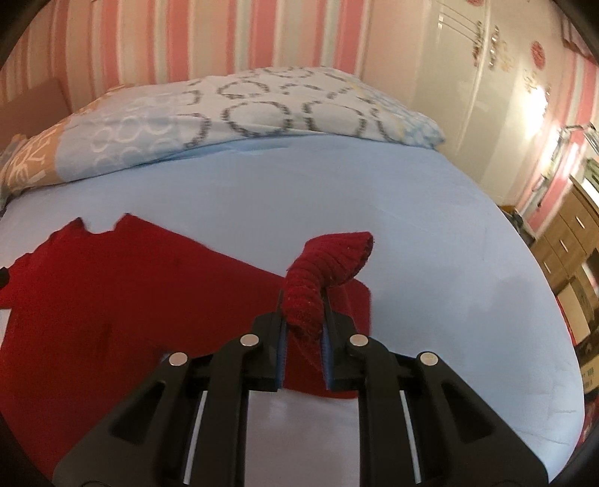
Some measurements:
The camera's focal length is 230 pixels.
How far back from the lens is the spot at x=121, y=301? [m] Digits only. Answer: 0.224
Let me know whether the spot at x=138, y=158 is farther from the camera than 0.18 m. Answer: Yes
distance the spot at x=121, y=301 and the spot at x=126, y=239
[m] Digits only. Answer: 0.114
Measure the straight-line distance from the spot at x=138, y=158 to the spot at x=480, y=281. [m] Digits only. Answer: 0.774
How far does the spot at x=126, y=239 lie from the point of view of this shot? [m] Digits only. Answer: 0.292
